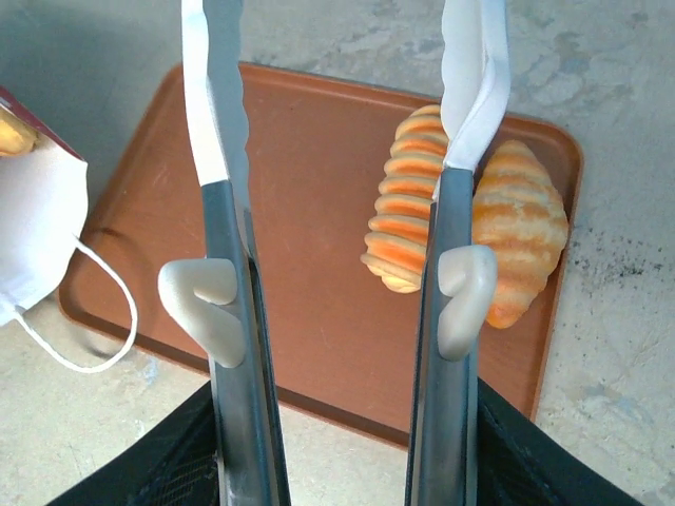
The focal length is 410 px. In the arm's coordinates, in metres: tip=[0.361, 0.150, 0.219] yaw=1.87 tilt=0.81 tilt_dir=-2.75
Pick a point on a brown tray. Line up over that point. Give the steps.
Brown tray: at (343, 332)
Where the gripper would land: (376, 390)
Gap right in the image ≈ -0.024 m
Gap up in the image ≈ 0.041 m
Image right, in the arm's axes = (cos(yaw), sin(yaw)) = (cos(1.87), sin(1.87)) = (-0.295, 0.956)
Image up, in the arm's axes = (-sin(yaw), cos(yaw)) = (-0.956, -0.295)
Move = gap right × image right + gap up × image up = -0.024 × (-0.295, 0.956) + 0.041 × (-0.956, -0.295) = (-0.032, -0.035) m
Target = tip + move = (0.361, 0.150) + (-0.032, -0.035) = (0.329, 0.115) m
Distance to move = √((-0.032)² + (-0.035)²) = 0.047 m
Lined up before moving (within 0.02 m)? 0.047 ≥ 0.02, so no
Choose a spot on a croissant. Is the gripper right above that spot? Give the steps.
Croissant: at (519, 211)
Where the gripper would land: (376, 390)
Gap right in the image ≈ 0.099 m
Gap up in the image ≈ 0.110 m
Image right, in the arm's axes = (cos(yaw), sin(yaw)) = (cos(1.87), sin(1.87)) = (-0.295, 0.956)
Image up, in the arm's axes = (-sin(yaw), cos(yaw)) = (-0.956, -0.295)
Move = gap right × image right + gap up × image up = 0.099 × (-0.295, 0.956) + 0.110 × (-0.956, -0.295) = (-0.134, 0.062) m
Target = tip + move = (0.361, 0.150) + (-0.134, 0.062) = (0.227, 0.212) m
Distance to move = √((-0.134)² + 0.062²) = 0.148 m
Lined up (within 0.02 m)? 0.148 ≥ 0.02, so no
